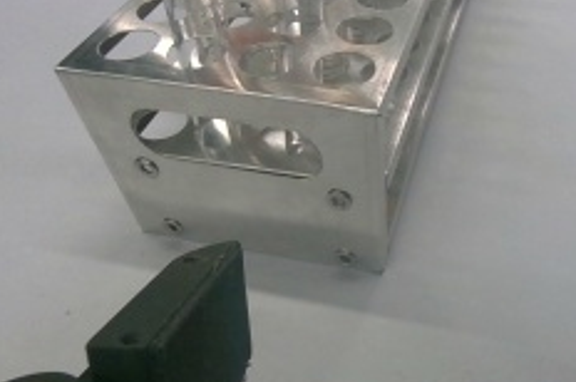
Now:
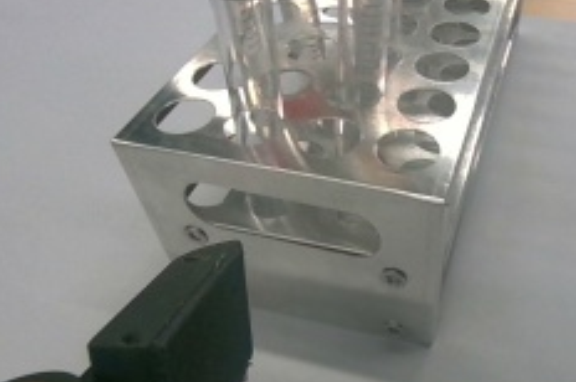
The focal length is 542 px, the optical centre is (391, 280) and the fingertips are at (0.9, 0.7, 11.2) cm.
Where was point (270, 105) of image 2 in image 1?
[212, 33]
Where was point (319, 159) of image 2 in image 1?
[259, 80]
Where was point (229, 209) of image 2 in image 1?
[180, 143]
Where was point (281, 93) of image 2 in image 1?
[223, 22]
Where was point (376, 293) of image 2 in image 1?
[323, 218]
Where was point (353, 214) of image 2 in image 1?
[294, 132]
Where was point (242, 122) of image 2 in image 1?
[185, 49]
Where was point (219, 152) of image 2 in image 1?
[162, 75]
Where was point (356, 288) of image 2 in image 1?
[303, 214]
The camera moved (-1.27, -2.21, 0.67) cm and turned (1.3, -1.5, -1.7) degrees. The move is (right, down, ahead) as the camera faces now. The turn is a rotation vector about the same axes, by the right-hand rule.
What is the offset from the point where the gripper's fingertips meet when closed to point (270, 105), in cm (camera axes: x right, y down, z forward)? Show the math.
In image 1: (212, 33)
Lens distortion: small
Corrected for the turn = (212, 33) rotated by (-1.3, 1.5, 1.7) degrees = (236, 45)
Parallax in y = 45 - 105 = -60 px
Pixels from centre = 45 - 280 = -235 px
Depth = (focal length × move down - pixels from centre × move ahead) / parallax = (542 × (-2.21) - (-235) × 0.67) / (-60) = (-1197.82 - (-157.45)) / (-60) = -1040.37 / (-60) = 17.3 cm
Right of the camera = (x - centre x) × depth / focal length = (270 - 391) × 17.3 / 542 = -3.9 cm
Down from the camera = (y - centre y) × depth / focal length = (105 - 280) × 17.3 / 542 = -5.6 cm
From the fingertips = (right, down, depth) - fingertips = (-3.9, -5.6, 17.3) - (0.9, 0.7, 11.2) = (-4.8, -6.3, 6.1) cm
Between the fingers? no
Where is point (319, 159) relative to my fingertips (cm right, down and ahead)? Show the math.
In image 1: (259, 80)
Lens distortion: small
Corrected for the turn = (259, 80) rotated by (-1.3, 1.5, 1.7) degrees = (281, 91)
Parallax in y = 91 - 159 = -68 px
Pixels from centre = 91 - 280 = -189 px
Depth = (focal length × move down - pixels from centre × move ahead) / parallax = (542 × (-2.21) - (-189) × 0.67) / (-68) = (-1197.82 - (-126.63)) / (-68) = -1071.19 / (-68) = 15.8 cm
Right of the camera = (x - centre x) × depth / focal length = (319 - 391) × 15.8 / 542 = -2.1 cm
Down from the camera = (y - centre y) × depth / focal length = (159 - 280) × 15.8 / 542 = -3.5 cm
From the fingertips = (right, down, depth) - fingertips = (-2.1, -3.5, 15.8) - (0.9, 0.7, 11.2) = (-3.0, -4.2, 4.6) cm
Between the fingers? no
